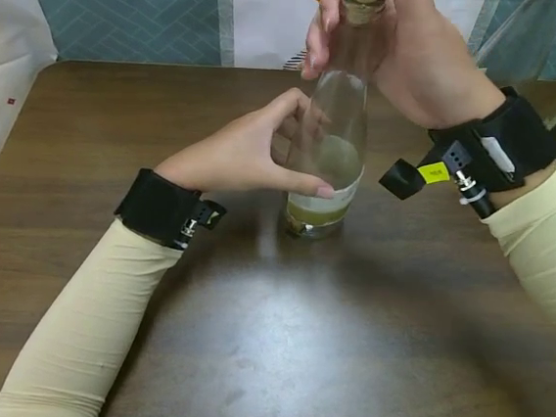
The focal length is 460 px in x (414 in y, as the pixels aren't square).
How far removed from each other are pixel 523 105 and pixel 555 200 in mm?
73

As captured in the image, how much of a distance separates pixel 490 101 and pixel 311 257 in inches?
11.66

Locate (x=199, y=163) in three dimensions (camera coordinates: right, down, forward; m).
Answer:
(-0.067, -0.043, 0.395)

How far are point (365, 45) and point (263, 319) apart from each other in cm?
32.2

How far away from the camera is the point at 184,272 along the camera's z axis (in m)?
0.514

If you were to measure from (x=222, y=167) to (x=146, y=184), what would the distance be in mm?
66

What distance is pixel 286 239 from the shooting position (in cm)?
53.9

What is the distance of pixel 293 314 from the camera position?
19.43 inches

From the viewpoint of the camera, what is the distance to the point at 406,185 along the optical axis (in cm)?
33.5

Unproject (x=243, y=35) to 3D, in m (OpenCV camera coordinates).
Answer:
(-0.048, -0.270, 0.629)

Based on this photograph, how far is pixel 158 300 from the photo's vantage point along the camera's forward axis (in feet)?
1.642

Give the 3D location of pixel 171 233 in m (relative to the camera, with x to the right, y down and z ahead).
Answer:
(-0.091, 0.024, 0.402)

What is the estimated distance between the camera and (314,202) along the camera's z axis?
0.456 metres

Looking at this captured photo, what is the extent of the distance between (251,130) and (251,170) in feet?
0.139

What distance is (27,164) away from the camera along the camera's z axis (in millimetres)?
571

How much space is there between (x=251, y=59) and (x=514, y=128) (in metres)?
0.461

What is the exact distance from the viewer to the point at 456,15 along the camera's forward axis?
579 millimetres

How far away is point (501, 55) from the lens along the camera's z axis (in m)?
0.473
